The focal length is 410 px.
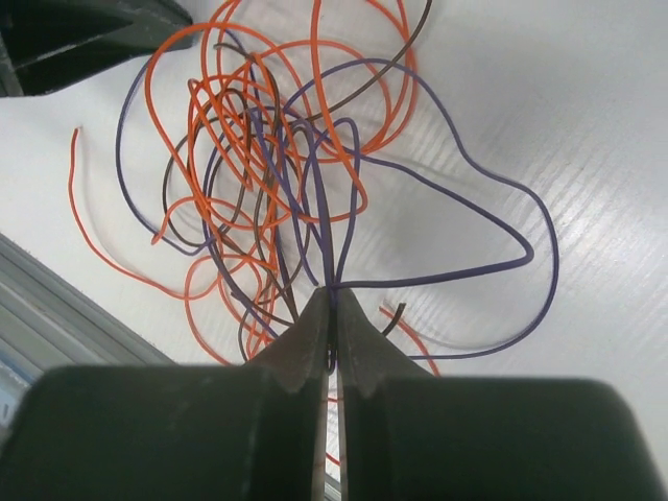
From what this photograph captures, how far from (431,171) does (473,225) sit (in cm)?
3.1

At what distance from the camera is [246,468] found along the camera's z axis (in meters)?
0.03

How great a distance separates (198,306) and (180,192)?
0.07 meters

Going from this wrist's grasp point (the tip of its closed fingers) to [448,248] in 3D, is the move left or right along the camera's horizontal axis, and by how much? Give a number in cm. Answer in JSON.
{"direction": "right", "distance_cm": 5.4}

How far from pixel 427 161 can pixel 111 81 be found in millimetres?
184

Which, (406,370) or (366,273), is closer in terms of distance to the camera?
(406,370)

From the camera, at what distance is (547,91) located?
0.16m

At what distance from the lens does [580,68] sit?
15.6 cm

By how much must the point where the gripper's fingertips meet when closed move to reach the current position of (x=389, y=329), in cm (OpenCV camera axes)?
(2.9, 1.9, 5.5)

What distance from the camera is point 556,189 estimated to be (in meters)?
0.17

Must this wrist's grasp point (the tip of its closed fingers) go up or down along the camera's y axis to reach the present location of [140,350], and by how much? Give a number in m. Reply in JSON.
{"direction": "down", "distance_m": 0.045}

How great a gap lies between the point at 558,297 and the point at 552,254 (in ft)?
0.07

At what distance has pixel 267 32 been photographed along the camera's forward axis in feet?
0.63

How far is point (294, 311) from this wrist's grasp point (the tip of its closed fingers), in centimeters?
7.5

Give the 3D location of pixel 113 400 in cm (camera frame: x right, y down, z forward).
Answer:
(-1.8, 1.2, 3.3)

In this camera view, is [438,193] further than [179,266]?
No

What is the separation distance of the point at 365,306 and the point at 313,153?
3.13 inches

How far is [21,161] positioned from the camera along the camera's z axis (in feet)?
0.88

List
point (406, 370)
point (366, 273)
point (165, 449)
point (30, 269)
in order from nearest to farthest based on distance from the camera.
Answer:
point (165, 449) < point (406, 370) < point (366, 273) < point (30, 269)

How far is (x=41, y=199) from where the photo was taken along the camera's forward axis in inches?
10.59

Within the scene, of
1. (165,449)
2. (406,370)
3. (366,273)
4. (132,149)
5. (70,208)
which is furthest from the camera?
(70,208)

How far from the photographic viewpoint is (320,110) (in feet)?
0.62

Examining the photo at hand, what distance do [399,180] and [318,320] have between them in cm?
10.0

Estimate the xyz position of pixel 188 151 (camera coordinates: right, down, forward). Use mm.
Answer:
(-80, -57, 221)

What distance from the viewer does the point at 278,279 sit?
0.722ft

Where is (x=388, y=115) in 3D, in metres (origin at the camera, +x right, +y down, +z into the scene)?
(0.024, -0.063, 0.183)

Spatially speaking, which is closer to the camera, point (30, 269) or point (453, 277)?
point (453, 277)
